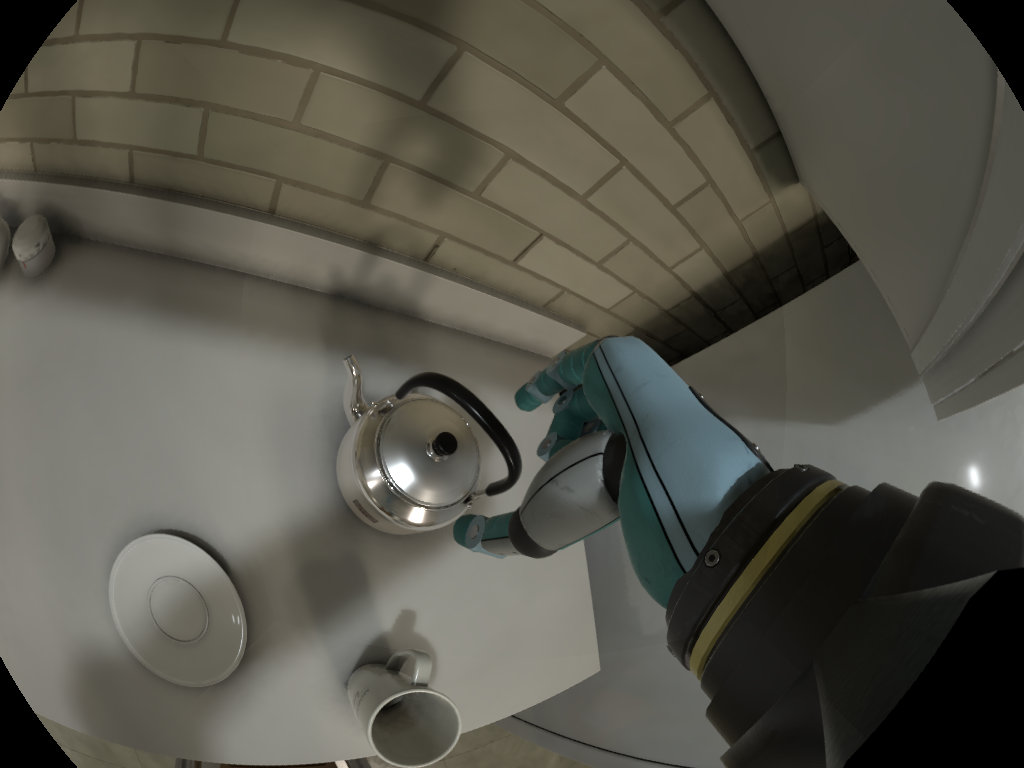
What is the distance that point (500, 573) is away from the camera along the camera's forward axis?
0.413m

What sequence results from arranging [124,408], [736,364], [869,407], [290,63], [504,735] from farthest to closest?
[504,735]
[736,364]
[869,407]
[124,408]
[290,63]

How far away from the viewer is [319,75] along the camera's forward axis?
0.185 metres

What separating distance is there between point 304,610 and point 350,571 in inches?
2.71

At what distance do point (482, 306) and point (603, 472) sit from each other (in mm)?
436

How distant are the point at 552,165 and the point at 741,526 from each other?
371 millimetres

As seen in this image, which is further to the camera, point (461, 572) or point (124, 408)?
point (461, 572)

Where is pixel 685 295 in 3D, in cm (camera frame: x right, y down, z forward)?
(30.7, -15.7, 55.3)

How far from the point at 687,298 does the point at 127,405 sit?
0.821 metres

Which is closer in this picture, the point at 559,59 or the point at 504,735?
the point at 559,59

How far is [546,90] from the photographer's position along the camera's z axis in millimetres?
239

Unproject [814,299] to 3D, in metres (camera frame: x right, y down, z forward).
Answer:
(0.441, -0.123, 0.364)

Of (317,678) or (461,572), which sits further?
(461,572)

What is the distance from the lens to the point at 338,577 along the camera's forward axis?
0.294m

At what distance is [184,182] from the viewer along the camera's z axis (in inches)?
8.60

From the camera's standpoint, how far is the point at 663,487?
0.241 ft

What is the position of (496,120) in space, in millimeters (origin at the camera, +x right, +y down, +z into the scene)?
(-15, -249, 265)

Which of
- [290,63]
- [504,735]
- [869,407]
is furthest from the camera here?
[504,735]

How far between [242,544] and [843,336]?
0.759 metres

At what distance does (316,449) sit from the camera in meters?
0.338

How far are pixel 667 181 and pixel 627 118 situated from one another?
4.08 inches

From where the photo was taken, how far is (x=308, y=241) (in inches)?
13.21

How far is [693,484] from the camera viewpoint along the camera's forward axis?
0.068m
